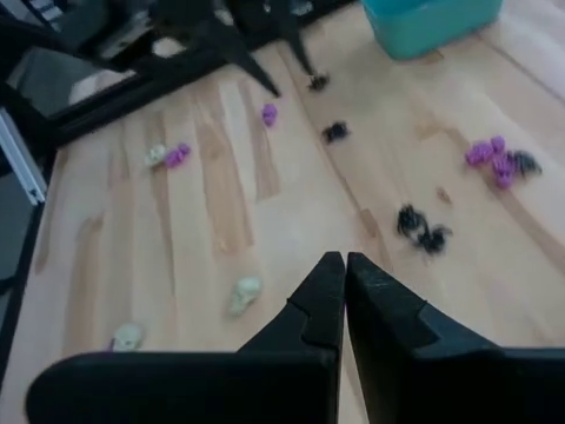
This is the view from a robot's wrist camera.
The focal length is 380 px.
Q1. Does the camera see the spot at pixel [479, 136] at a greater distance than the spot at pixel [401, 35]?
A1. No.

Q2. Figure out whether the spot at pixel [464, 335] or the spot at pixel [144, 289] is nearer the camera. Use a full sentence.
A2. Of the spot at pixel [144, 289] and the spot at pixel [464, 335], the shallower in depth is the spot at pixel [464, 335].

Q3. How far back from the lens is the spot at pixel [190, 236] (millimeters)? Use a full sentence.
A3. The range from the camera to the spot at pixel [190, 236] is 402 mm.

